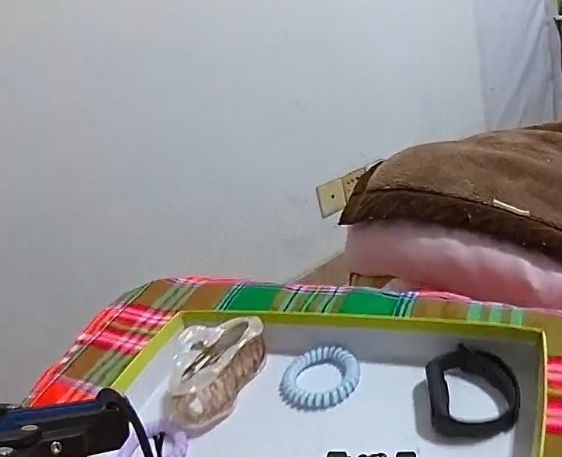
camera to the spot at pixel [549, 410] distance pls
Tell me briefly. Somewhere near 0.225 m.
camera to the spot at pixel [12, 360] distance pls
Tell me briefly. Somewhere near 0.876 m.
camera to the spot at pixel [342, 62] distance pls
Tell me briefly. Somewhere near 1.232 m.
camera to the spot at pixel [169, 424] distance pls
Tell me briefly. Somewhere near 0.295 m.
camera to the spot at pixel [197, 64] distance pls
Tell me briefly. Somewhere near 1.012 m.
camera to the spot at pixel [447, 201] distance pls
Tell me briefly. Somewhere near 0.470 m.
